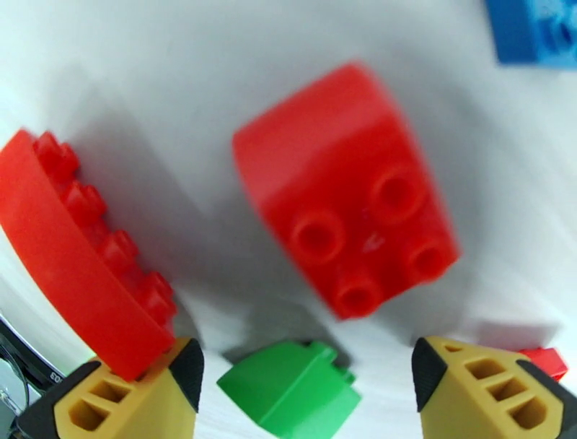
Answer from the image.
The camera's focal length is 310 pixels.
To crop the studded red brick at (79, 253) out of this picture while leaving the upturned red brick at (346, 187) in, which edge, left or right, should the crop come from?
Left
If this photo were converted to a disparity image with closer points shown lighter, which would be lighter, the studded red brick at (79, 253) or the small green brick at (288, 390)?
The studded red brick
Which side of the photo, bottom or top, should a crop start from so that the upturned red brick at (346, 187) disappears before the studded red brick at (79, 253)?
Top
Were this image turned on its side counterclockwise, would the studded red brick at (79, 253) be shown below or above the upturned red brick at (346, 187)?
Below
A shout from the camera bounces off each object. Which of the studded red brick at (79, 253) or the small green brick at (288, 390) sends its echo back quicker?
The studded red brick
